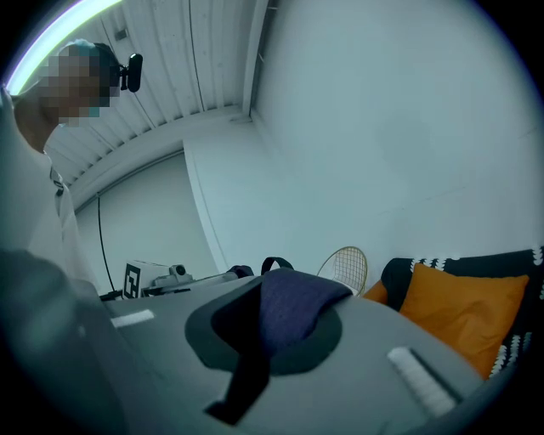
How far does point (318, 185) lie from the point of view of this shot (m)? 1.20 m
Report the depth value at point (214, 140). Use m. 1.70 m
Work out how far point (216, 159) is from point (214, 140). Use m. 0.36 m
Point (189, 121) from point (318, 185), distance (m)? 2.15 m
